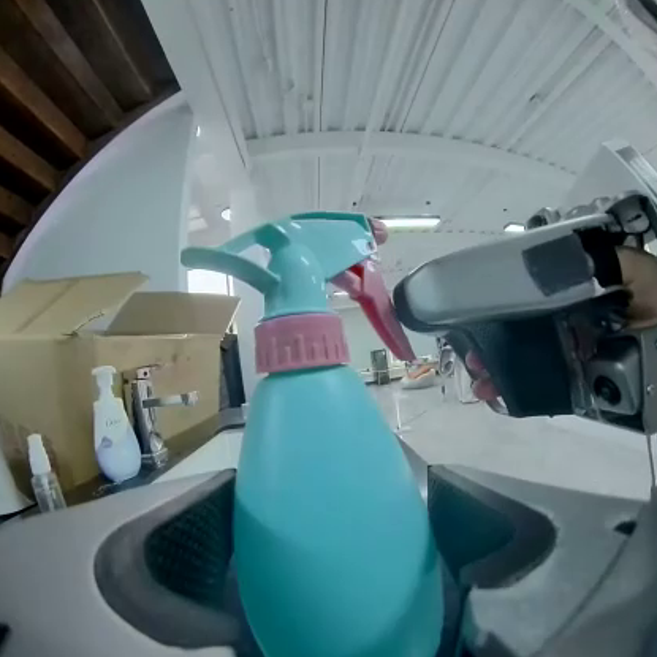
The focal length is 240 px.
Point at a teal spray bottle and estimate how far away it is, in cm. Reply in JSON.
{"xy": [334, 542], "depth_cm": 7.0}
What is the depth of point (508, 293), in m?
0.07
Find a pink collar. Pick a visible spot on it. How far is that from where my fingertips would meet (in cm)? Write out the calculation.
Where the fingertips would meet: at (345, 466), depth ≈ 11.0 cm
Pink collar: at (298, 342), depth ≈ 9.5 cm
Ahead = object depth - fingertip depth = 9.5 - 11.0 = -1.5 cm
Right of the fingertips ≈ -2.0 cm
Down from the fingertips ≈ -5.9 cm
Straight-line distance = sqrt(ahead^2 + right^2 + down^2) = sqrt((-1.5)^2 + (-2.0)^2 + (-5.9)^2) = 6.4 cm
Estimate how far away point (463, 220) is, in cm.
314.6
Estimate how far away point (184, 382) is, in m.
0.58
